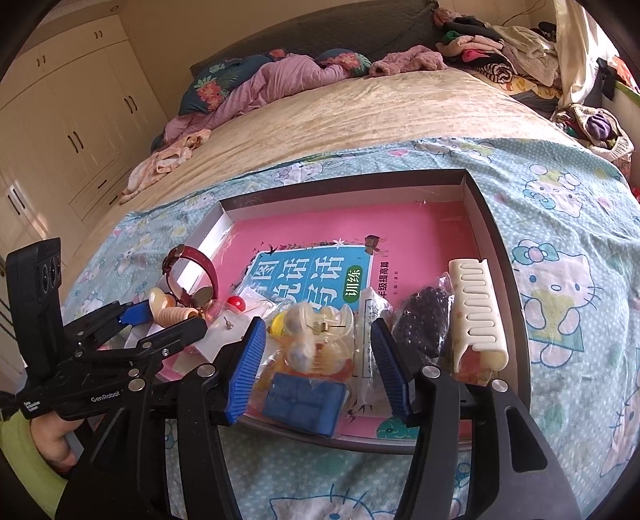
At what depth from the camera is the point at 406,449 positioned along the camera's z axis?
7.8 cm

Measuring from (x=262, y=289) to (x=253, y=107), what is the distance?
4.537 feet

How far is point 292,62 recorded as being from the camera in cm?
104.4

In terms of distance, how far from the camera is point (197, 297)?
0.732ft

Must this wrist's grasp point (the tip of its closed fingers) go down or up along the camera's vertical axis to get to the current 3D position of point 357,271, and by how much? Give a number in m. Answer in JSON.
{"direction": "up", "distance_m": 0.029}

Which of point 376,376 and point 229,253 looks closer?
point 376,376

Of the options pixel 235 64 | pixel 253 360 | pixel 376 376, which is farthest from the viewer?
pixel 235 64

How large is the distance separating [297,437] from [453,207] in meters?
0.231

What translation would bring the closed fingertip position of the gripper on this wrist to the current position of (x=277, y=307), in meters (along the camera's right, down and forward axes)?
(-0.033, -0.001, 0.064)

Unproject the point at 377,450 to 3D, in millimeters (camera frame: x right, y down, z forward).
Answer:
(26, 82, 81)

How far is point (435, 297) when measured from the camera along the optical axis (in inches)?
4.92

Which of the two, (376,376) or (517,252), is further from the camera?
(517,252)

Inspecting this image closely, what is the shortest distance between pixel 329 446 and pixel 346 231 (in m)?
0.187

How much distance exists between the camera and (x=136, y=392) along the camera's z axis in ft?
0.185

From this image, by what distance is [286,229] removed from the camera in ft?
0.879

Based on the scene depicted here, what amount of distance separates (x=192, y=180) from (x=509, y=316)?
0.676 m

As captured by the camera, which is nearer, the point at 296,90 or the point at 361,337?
the point at 361,337

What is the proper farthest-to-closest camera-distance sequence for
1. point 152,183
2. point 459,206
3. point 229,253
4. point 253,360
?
1. point 152,183
2. point 229,253
3. point 459,206
4. point 253,360

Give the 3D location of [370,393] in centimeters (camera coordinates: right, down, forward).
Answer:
(2.7, 6.8, 11.4)

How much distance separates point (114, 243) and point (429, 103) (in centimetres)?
89.7

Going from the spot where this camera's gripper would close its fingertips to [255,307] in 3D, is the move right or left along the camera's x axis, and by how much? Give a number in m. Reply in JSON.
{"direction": "left", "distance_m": 0.051}

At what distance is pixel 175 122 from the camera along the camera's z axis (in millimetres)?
1078

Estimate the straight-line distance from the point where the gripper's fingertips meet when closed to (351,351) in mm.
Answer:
22

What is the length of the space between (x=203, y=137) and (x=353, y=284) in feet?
3.766

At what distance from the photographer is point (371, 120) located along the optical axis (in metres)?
0.468

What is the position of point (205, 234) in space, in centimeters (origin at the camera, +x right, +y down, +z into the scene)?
(-13.9, -3.5, 28.0)

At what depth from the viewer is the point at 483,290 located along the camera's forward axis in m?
0.112
